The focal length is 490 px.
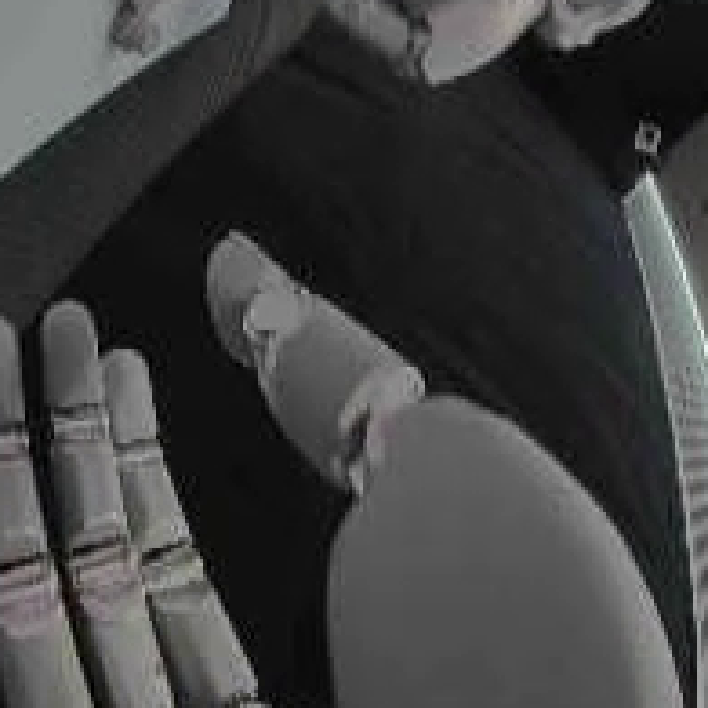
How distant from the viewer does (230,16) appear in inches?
15.48

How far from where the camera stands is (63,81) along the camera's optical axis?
0.195 meters

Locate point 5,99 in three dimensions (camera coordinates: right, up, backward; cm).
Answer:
(-13.7, 8.9, -15.9)

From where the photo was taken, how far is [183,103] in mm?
403

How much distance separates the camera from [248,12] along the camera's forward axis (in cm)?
43.3

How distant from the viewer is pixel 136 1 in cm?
20.0

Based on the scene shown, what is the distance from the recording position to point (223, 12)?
350mm

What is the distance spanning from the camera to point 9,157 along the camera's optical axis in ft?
0.597

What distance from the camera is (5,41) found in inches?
5.57

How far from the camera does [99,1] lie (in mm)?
187
